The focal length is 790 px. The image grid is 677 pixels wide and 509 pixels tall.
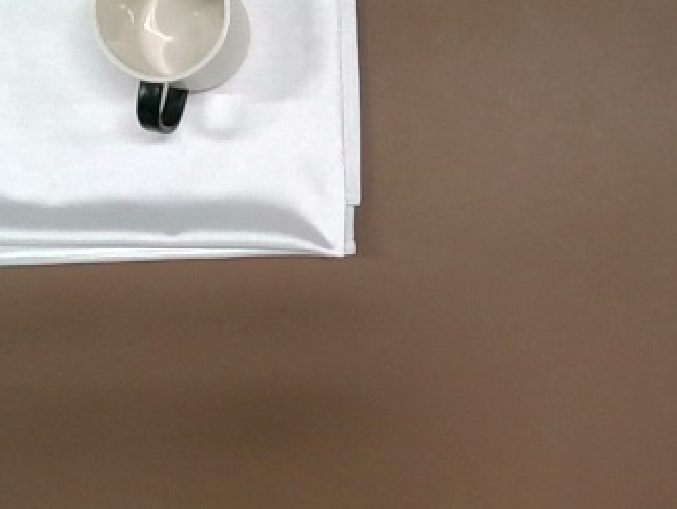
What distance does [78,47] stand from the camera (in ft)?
2.055

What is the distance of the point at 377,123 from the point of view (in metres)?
0.607

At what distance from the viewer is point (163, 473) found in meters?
0.638

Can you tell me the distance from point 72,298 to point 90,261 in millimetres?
33

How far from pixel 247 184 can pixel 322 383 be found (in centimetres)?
16.6

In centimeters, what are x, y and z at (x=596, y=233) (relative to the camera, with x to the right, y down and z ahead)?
(19.9, -1.7, 59.4)

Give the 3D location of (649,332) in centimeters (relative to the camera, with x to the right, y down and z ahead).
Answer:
(24.2, 6.1, 59.4)

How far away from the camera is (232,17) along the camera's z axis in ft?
1.879

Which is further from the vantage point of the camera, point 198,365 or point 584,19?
point 198,365

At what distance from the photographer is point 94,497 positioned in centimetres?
64.5

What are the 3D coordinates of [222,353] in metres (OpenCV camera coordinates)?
(-0.090, 0.078, 0.629)

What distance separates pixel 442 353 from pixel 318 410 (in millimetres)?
108

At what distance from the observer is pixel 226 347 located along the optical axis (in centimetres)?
62.8

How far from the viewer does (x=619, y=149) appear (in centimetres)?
58.8

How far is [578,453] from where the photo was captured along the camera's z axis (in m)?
0.604

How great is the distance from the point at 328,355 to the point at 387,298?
0.212 ft

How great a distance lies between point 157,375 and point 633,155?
40.9 cm

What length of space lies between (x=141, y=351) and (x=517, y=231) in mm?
310

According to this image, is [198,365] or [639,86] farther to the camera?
[198,365]

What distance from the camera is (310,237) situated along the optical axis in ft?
1.983
